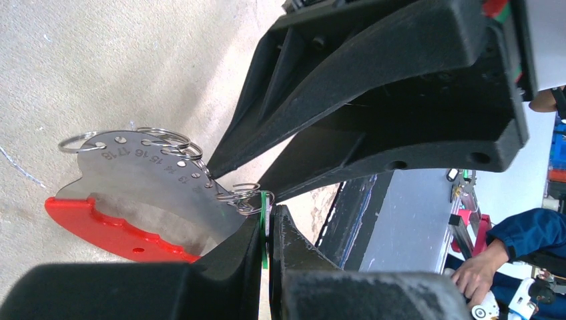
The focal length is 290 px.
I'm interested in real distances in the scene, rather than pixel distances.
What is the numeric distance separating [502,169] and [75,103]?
0.21m

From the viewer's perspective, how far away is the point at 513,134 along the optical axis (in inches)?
4.10

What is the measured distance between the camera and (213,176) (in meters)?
0.14

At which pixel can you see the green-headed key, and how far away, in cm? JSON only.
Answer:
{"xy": [263, 223], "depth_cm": 11.4}

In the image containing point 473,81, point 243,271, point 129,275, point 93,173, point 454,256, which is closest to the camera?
point 129,275

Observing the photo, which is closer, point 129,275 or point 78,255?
point 129,275

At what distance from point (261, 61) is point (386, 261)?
17.49 inches

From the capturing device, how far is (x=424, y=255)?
635 mm

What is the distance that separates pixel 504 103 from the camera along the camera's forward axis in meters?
0.10

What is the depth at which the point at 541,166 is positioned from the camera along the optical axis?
2.27 metres

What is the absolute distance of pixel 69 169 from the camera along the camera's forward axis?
0.525 feet

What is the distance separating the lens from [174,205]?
0.14m

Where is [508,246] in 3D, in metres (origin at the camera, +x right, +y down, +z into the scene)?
(0.631, 0.242, 0.808)

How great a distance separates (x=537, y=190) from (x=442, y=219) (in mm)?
2186

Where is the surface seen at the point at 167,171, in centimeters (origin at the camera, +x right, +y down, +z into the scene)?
(-5.5, 0.5, 13.2)

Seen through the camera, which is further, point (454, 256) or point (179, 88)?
point (454, 256)

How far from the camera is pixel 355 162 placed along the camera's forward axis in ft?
0.43

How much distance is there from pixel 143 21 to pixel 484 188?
8.801 feet
